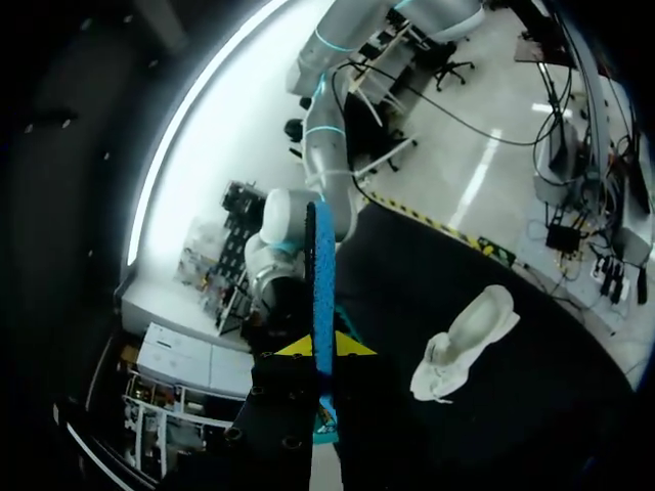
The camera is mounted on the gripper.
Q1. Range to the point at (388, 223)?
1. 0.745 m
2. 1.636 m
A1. 1. 0.745 m

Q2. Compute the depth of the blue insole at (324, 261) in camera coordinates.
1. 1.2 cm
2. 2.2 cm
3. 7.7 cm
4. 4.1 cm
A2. 3. 7.7 cm

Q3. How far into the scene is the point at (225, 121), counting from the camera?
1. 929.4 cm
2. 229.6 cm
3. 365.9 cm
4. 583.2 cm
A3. 2. 229.6 cm

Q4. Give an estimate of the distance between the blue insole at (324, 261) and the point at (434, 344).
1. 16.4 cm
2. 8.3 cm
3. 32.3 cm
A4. 3. 32.3 cm

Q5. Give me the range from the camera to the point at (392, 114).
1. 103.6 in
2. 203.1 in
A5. 1. 103.6 in

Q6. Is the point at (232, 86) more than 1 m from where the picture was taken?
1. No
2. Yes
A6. 2. Yes

